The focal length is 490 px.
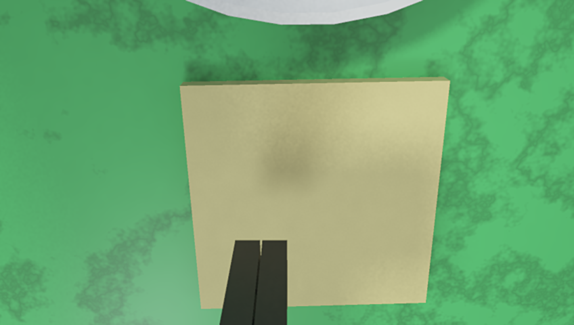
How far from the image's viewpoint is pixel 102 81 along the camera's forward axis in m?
0.181

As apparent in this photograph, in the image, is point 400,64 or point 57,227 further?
point 57,227

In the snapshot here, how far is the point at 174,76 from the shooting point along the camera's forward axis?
181 mm

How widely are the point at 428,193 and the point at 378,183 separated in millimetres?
21

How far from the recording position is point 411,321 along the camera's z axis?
0.738 feet

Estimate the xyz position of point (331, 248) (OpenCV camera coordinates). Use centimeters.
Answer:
(1.8, 3.6, 20.2)

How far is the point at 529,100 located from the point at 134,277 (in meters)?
0.178

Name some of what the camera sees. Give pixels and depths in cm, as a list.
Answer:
- tile (318,182): 19.1 cm

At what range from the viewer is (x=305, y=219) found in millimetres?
196

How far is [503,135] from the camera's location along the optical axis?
0.631ft

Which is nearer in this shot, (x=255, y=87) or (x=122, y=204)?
(x=255, y=87)

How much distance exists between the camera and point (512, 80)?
0.185 meters

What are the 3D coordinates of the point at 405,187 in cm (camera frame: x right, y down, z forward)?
(4.7, 1.0, 19.2)

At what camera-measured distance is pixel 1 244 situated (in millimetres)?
205

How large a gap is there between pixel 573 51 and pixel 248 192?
0.133 metres

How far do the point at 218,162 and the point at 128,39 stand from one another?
2.16 inches

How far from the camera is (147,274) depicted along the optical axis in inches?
8.35
